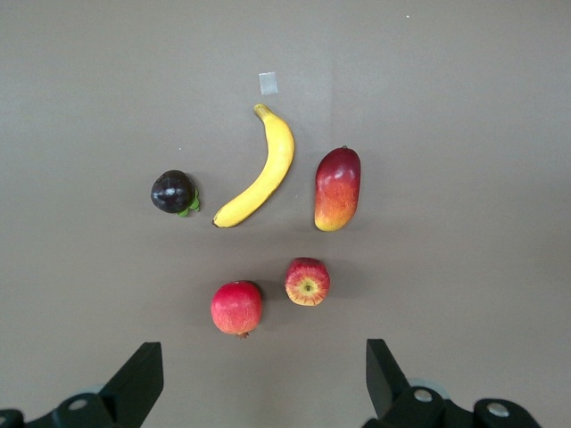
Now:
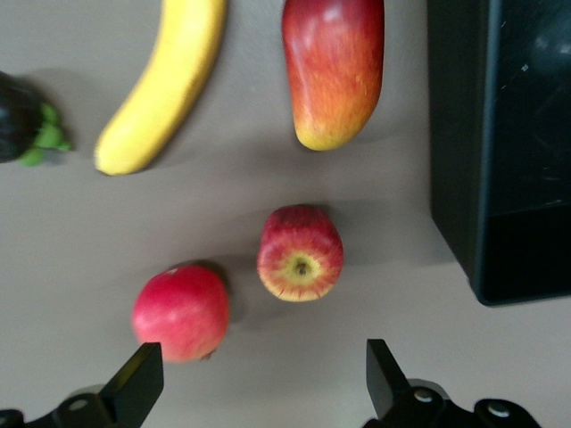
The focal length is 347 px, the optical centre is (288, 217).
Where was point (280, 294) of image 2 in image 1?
[295, 300]
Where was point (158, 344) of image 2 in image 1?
on the gripper
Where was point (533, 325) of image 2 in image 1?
[438, 352]
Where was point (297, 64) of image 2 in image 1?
[320, 192]
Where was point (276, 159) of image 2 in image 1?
[301, 231]
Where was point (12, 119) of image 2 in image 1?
[185, 194]
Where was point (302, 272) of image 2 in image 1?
[308, 289]
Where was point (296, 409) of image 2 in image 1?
[286, 394]
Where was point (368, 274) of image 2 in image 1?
[342, 303]
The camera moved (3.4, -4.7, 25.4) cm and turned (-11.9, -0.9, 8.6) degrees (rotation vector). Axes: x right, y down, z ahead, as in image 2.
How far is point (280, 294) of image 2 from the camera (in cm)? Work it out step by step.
Same point in image 1: (295, 300)
Lens distortion: small
Corrected for the turn = (295, 300) rotated by (11.9, 0.9, -8.6) degrees = (307, 224)
Parallax in y = 224 - 294 = -70 px
Pixels from centre = 224 - 217 = 7 px
Depth = (focal length * move down - pixels from centre * move ahead) / parallax = (347 * (-4.7) - 7 * 25.4) / (-70) = (-1630.9 - 177.8) / (-70) = -1808.7 / (-70) = 25.8 cm
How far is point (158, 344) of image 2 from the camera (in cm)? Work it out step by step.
Same point in image 1: it moves with the camera, so can't triangulate
Depth ~ 14.7 cm
